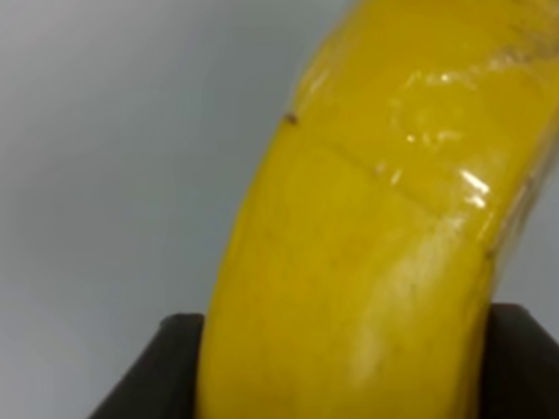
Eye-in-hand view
### Given 50 mm, is the banana at pixel 404,193 nearer the camera than that?
no

